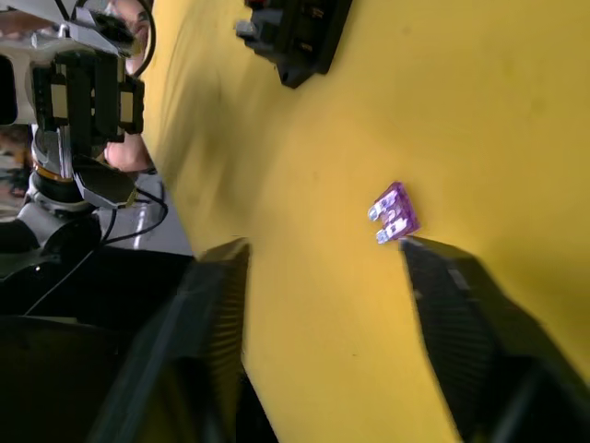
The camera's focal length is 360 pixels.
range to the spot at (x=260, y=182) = 0.23 metres
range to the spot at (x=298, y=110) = 0.20 metres
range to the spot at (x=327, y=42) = 0.18 metres
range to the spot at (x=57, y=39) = 0.25 metres
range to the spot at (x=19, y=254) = 0.40 metres
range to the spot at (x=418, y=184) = 0.13 metres
